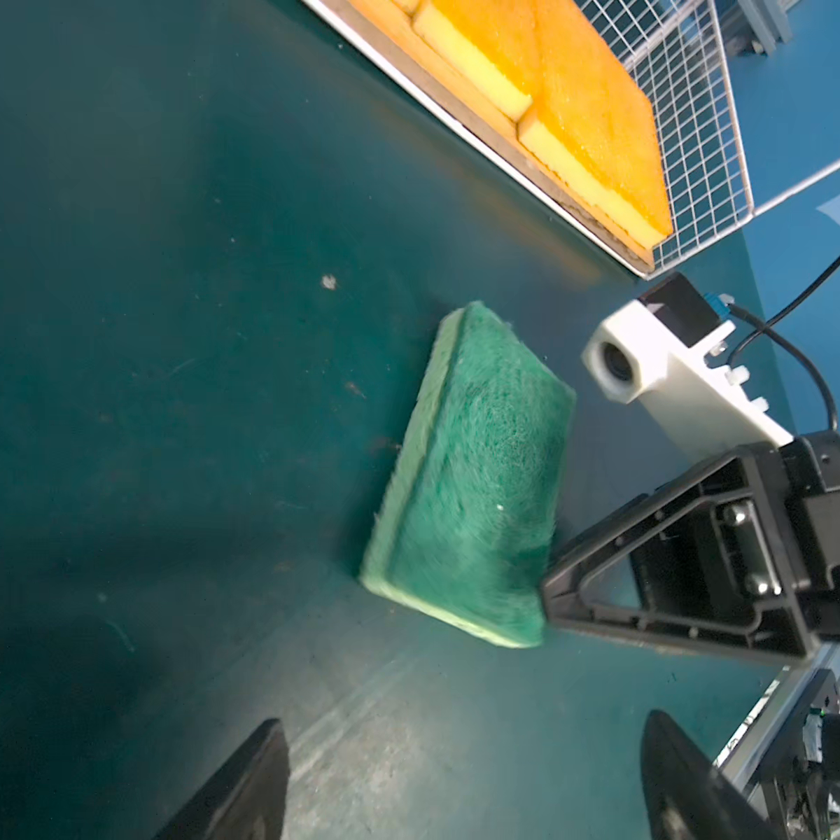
Can you confirm the jaws are lined up with the green sponge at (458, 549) to within 4 cm? Yep.
In gripper-forward terms, how far away is the green sponge from the tips? About 6.6 cm.
